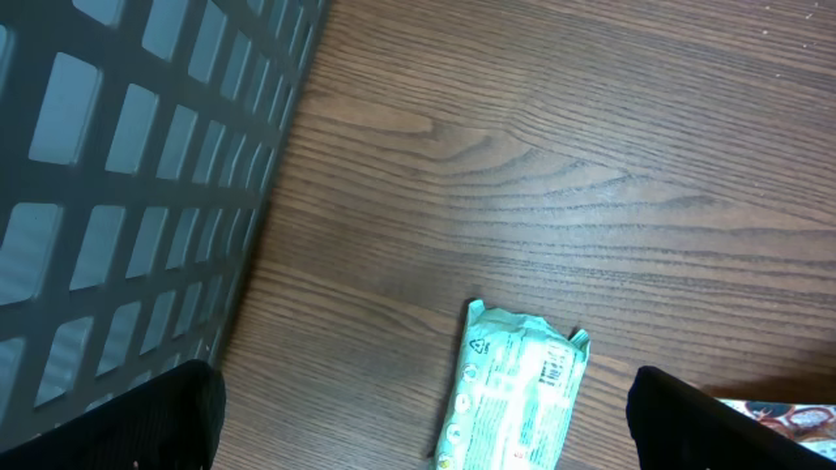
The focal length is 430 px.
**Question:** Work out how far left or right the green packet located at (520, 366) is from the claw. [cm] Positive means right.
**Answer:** 6.2

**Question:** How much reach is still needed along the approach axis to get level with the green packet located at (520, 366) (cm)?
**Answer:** 12.6

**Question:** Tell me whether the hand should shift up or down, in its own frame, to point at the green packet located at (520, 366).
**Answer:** down

